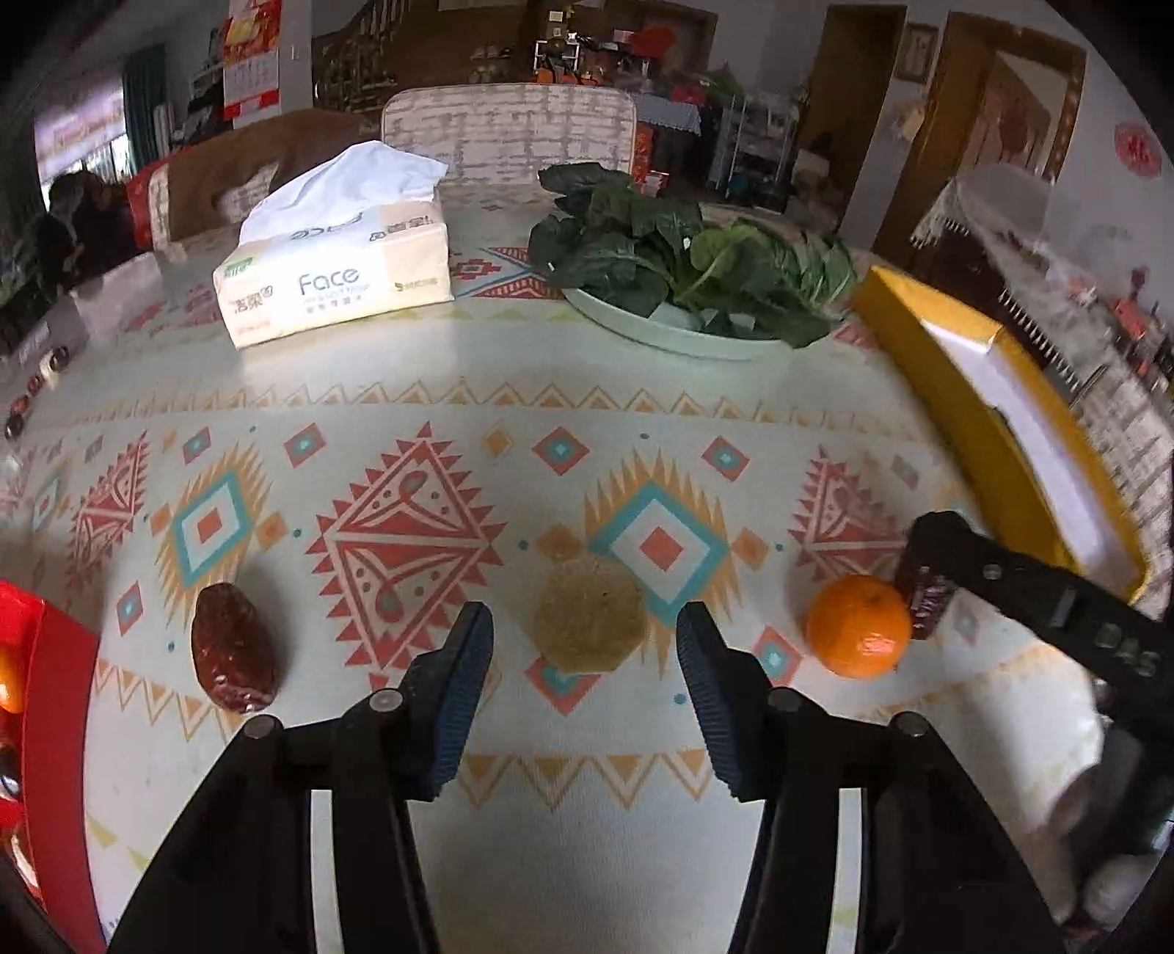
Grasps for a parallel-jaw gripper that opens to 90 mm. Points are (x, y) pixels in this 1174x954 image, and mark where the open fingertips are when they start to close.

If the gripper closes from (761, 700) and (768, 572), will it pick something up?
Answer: No

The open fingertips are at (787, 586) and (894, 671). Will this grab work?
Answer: Yes

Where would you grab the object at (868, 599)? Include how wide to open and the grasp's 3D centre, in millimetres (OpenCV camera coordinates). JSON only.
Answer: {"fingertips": [[803, 570], [875, 709]], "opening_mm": 60, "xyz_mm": [91, 51, 136]}

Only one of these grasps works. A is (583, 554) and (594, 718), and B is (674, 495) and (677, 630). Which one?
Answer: A

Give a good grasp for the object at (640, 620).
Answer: [[506, 604], [668, 657]]

